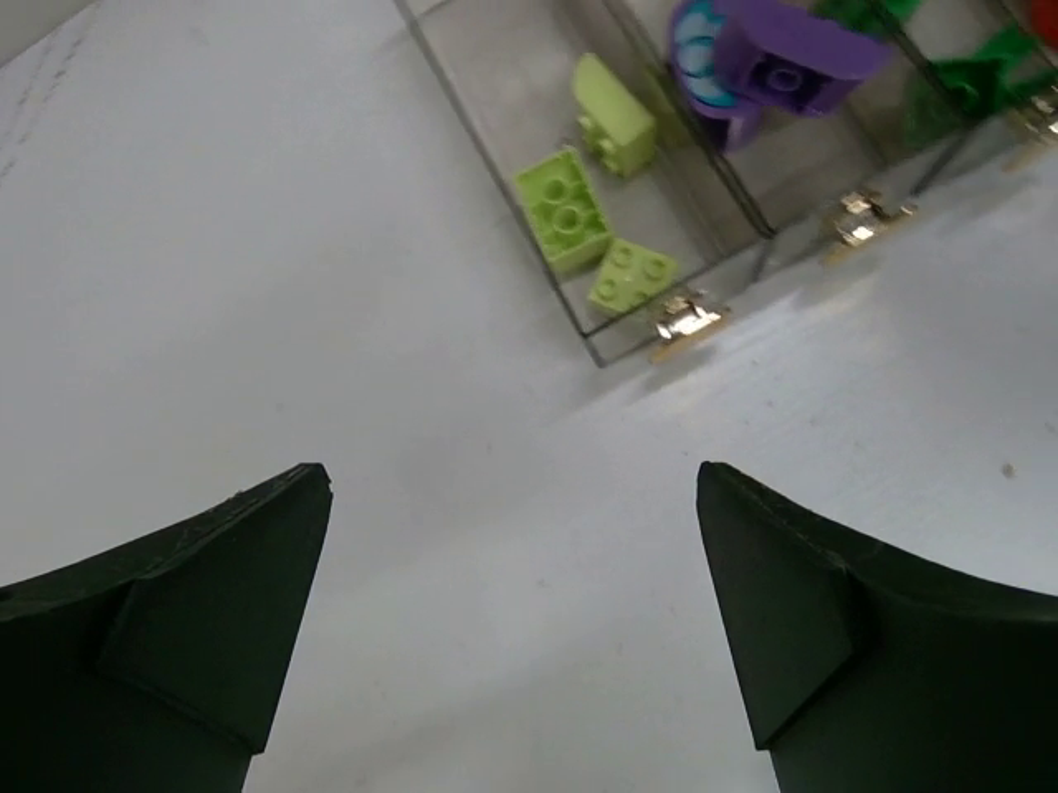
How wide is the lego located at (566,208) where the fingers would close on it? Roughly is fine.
about 33 millimeters
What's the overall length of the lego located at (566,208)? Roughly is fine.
about 54 millimeters
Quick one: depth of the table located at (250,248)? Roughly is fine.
about 356 millimeters
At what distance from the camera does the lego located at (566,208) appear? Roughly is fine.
about 296 millimeters
